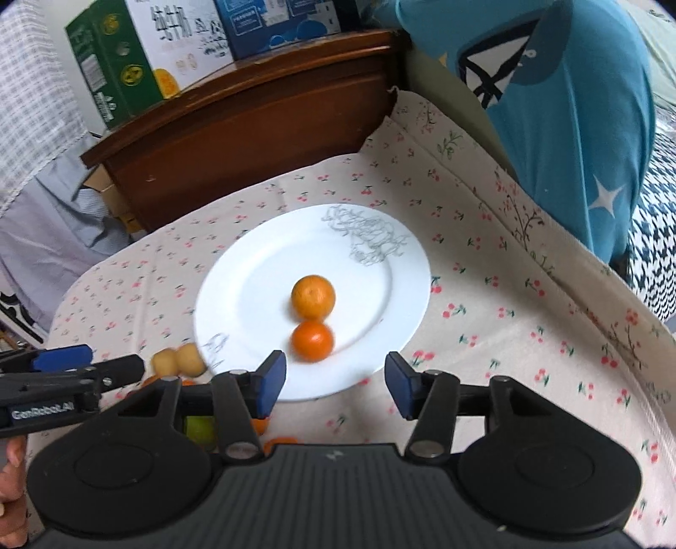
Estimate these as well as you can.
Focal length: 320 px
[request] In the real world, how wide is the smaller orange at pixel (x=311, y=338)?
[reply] 2.9 cm
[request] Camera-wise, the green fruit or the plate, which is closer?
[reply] the green fruit
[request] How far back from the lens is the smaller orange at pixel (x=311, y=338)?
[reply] 20.6 cm
